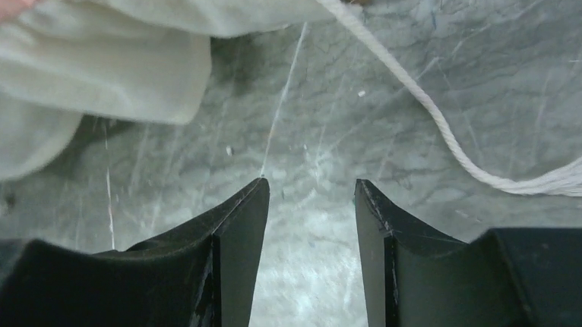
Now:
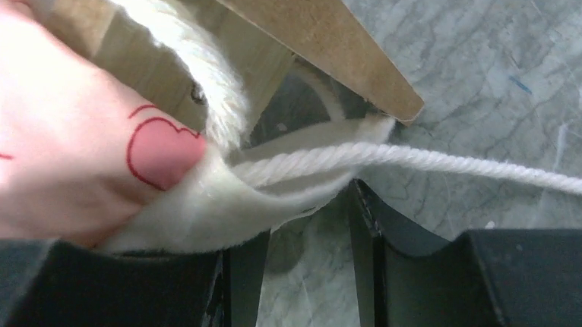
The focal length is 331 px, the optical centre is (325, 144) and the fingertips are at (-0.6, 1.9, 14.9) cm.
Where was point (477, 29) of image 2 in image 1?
out of view
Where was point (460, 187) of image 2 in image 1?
[360, 62]
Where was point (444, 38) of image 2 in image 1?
out of view
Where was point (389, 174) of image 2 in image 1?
[326, 31]
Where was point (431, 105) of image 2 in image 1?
[377, 1]
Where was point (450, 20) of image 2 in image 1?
out of view
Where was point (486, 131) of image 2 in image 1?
[396, 37]
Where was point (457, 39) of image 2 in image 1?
out of view
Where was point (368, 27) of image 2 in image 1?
out of view
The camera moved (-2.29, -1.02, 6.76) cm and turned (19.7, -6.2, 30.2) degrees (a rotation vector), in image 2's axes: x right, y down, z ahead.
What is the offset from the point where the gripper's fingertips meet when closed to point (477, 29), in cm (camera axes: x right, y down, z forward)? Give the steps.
In image 1: out of view, so can't triangulate
Depth ~ 13.8 cm
Right of the camera = (x - centre x) * depth / focal length = (477 - 325) * 13.8 / 331 = 6.3 cm
Down from the camera = (y - centre y) * depth / focal length = (29 - 144) * 13.8 / 331 = -4.8 cm
From the fingertips = (right, down, depth) - fingertips = (6.3, -4.8, 13.8) - (-0.6, 1.9, 14.9) = (6.9, -6.7, -1.1) cm
Between the fingers? no
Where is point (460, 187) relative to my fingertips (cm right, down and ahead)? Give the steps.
In image 1: (360, 62)
Lens distortion: small
With the camera's turn undone = (360, 62) rotated by (-19.7, 6.2, -30.2) degrees = (377, 157)
Parallax in x = 377 - 460 = -83 px
Pixels from centre = 377 - 325 = 52 px
Depth = (focal length * move right - pixels from centre * move ahead) / parallax = (331 * (-2.29) - 52 * 6.76) / (-83) = (-757.99 - 351.52) / (-83) = -1109.51 / (-83) = 13.4 cm
Right of the camera = (x - centre x) * depth / focal length = (460 - 325) * 13.4 / 331 = 5.5 cm
Down from the camera = (y - centre y) * depth / focal length = (187 - 144) * 13.4 / 331 = 1.7 cm
From the fingertips = (right, down, depth) - fingertips = (5.5, 1.7, 13.4) - (-0.6, 1.9, 14.9) = (6.1, -0.2, -1.5) cm
Between the fingers? no
